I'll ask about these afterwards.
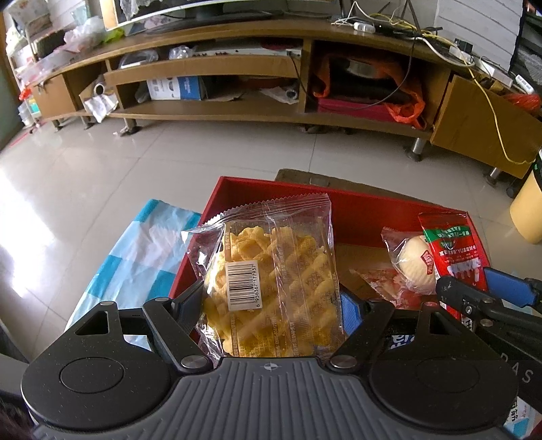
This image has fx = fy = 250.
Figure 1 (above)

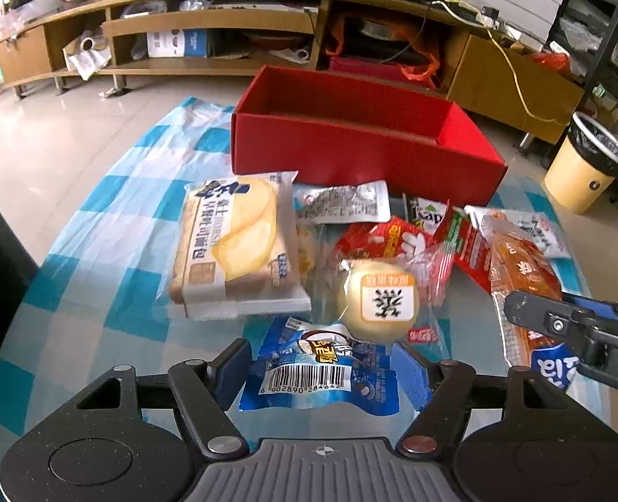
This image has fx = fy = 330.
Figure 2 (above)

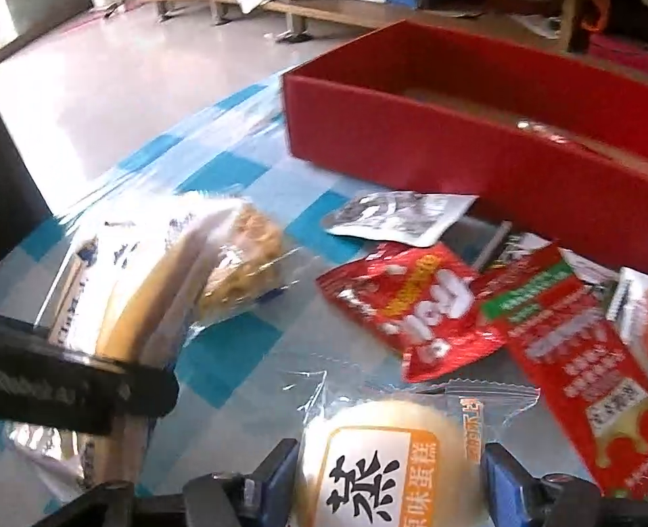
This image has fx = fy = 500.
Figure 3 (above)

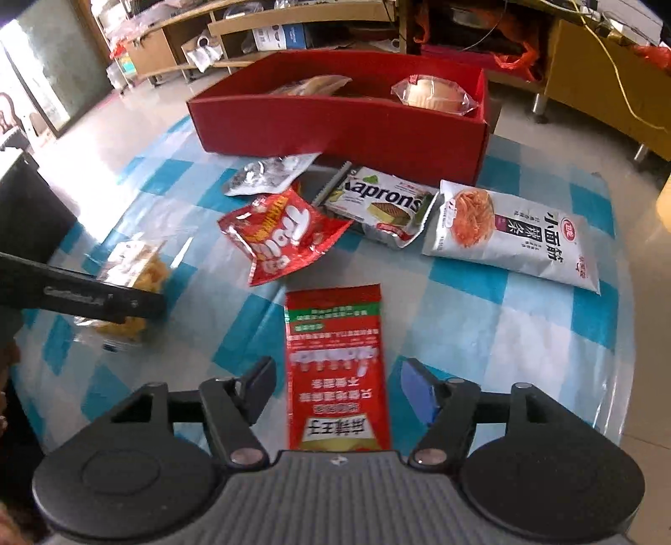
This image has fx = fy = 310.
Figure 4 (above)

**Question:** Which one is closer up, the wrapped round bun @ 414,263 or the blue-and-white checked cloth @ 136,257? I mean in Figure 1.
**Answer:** the wrapped round bun

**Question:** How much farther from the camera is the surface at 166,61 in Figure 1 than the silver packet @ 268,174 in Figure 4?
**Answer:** 0.348 meters

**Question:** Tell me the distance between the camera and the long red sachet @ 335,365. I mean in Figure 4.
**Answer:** approximately 0.160 meters

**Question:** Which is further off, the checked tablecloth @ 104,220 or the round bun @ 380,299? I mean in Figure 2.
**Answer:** the checked tablecloth

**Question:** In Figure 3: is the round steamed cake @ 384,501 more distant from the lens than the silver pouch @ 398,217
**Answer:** no

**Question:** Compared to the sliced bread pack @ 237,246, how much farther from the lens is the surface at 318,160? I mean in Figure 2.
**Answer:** approximately 0.094 meters

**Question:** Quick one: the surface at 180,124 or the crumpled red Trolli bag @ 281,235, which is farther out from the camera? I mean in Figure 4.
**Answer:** the surface at 180,124

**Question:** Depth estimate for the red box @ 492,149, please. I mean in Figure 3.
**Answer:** approximately 0.277 meters

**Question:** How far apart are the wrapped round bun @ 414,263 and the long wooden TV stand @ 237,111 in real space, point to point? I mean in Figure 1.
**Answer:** approximately 0.681 meters

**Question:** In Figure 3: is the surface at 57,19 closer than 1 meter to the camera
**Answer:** no

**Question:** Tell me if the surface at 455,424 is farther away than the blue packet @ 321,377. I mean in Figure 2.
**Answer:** no

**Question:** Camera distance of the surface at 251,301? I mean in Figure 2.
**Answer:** approximately 0.194 meters

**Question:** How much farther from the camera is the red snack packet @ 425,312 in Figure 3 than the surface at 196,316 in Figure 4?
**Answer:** 0.041 meters

